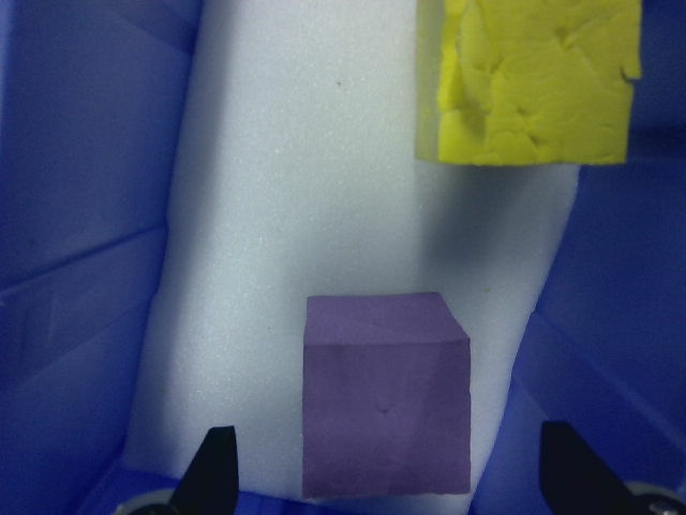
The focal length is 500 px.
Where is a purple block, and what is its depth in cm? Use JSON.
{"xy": [386, 402], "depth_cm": 16.9}
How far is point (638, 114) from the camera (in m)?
0.177
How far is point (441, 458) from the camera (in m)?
0.172
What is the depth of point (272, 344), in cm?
23.1
